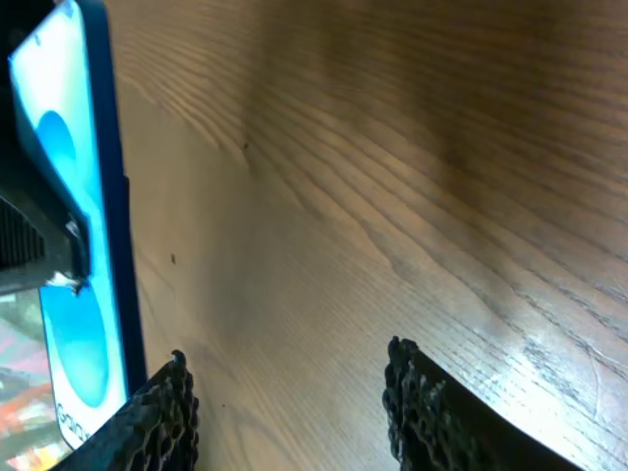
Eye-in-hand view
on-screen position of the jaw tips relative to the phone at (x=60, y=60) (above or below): below
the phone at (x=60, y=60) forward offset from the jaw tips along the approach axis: 58 mm
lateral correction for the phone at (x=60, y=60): left
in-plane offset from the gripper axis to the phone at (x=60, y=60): 62 mm left, 66 mm up
